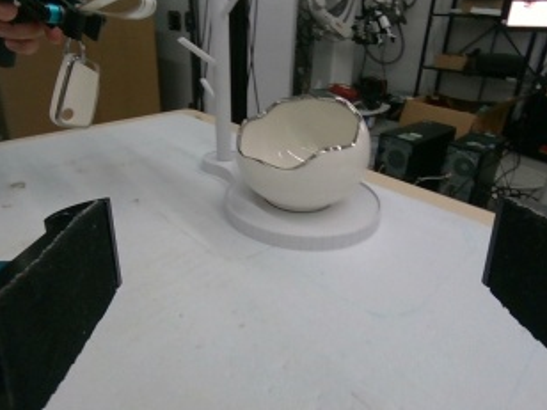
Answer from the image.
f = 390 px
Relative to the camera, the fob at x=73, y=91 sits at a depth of 34.4 cm.
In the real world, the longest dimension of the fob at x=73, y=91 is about 6.7 cm.
